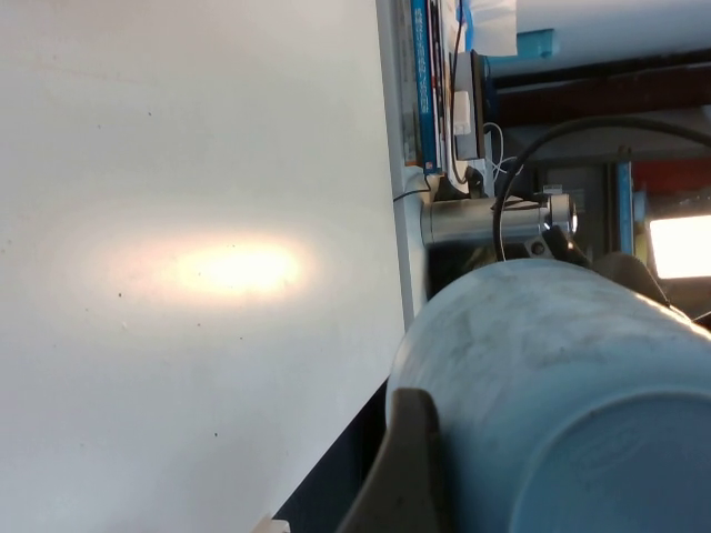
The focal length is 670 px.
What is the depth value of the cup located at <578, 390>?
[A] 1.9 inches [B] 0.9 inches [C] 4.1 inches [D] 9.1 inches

[C]

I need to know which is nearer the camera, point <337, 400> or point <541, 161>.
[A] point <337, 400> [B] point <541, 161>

[A]

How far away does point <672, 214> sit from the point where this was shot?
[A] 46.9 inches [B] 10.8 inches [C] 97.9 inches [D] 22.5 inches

[A]

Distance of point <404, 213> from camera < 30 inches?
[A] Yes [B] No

[B]

